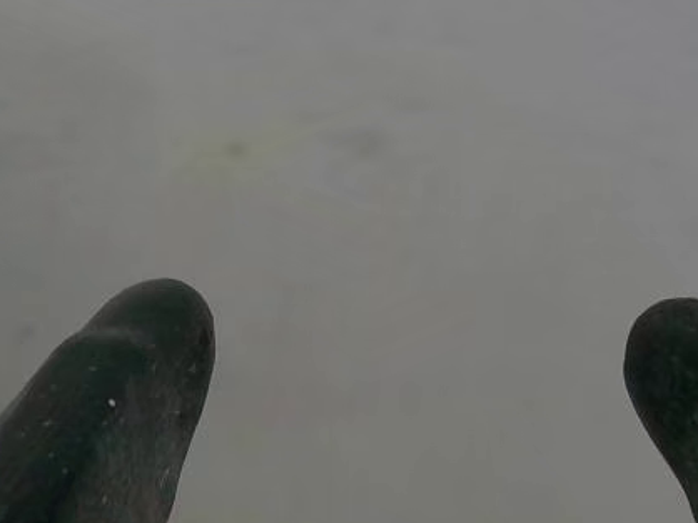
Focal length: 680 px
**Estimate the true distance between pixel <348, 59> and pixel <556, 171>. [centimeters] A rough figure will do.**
12 centimeters

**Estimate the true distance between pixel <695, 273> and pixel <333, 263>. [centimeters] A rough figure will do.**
19 centimeters

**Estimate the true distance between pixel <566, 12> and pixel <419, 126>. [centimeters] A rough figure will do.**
8 centimeters

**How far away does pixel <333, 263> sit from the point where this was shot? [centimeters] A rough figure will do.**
39 centimeters

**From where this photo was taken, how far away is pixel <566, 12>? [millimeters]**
292 millimeters

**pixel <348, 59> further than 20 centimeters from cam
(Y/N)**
Y

